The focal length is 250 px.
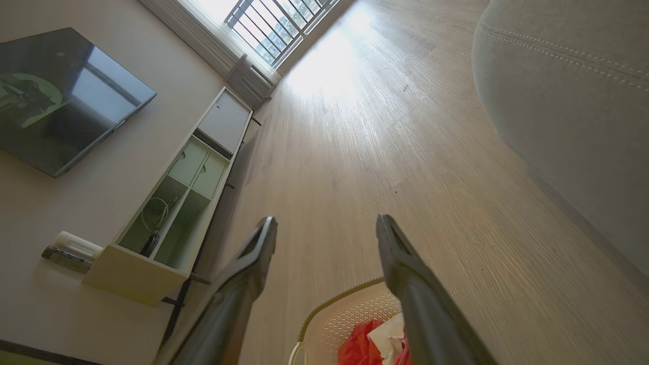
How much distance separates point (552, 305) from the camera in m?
0.380

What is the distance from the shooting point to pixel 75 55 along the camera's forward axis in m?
1.736

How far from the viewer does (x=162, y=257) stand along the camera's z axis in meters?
1.449

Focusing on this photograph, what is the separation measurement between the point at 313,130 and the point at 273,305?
3.331 ft

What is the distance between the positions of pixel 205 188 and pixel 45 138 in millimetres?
861

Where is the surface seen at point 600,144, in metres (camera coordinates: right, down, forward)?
(0.231, -0.031, 0.199)

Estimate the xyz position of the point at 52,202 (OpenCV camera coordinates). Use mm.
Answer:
(-1404, 107, 1238)

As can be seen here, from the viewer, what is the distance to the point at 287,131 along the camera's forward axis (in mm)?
1902

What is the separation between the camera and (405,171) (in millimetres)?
787

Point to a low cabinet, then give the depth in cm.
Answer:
(177, 202), 148.5 cm

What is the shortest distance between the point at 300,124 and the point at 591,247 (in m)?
1.613

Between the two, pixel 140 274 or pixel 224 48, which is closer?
pixel 140 274

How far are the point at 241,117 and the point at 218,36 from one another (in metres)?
1.426

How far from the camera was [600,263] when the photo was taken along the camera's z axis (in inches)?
14.40

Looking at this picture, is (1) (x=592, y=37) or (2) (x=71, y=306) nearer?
(1) (x=592, y=37)

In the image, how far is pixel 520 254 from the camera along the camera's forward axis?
0.450 meters

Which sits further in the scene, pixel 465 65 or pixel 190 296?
pixel 190 296

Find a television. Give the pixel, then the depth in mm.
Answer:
[56, 96], 1464 mm

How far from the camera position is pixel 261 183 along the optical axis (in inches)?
66.11

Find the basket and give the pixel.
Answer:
(350,309)
